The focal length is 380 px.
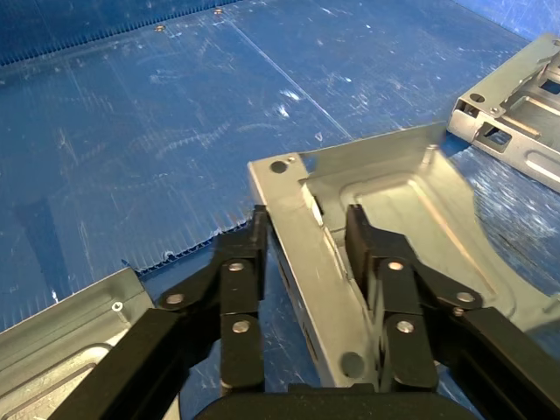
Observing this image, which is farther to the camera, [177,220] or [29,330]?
[177,220]

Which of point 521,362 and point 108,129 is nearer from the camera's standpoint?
point 521,362

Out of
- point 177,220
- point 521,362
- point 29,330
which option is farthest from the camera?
point 177,220

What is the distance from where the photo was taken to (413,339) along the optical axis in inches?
3.43

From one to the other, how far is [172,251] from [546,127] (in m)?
0.232

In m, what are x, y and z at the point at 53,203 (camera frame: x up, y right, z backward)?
(0.003, -0.115, -0.195)

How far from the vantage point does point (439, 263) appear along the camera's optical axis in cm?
17.3

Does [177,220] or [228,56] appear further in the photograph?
[228,56]

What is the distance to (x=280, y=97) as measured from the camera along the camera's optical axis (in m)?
0.249

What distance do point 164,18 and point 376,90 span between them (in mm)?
185

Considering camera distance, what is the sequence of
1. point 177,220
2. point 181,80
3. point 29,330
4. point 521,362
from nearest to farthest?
point 521,362 < point 29,330 < point 177,220 < point 181,80

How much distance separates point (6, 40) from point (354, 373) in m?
0.310

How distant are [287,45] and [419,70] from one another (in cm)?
10.0

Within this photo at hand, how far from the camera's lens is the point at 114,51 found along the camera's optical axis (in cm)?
28.6

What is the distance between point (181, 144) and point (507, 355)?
0.617 ft

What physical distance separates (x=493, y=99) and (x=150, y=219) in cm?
19.8

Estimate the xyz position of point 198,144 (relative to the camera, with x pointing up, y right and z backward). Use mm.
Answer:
(37, -47, -220)

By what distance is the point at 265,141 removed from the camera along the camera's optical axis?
22.2 centimetres

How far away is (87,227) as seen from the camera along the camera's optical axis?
7.29 inches

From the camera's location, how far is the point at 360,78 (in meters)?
0.265

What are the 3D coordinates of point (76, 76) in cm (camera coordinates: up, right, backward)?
(9.3, -14.2, -26.7)

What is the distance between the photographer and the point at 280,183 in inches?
6.61

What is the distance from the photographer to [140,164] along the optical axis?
0.692ft
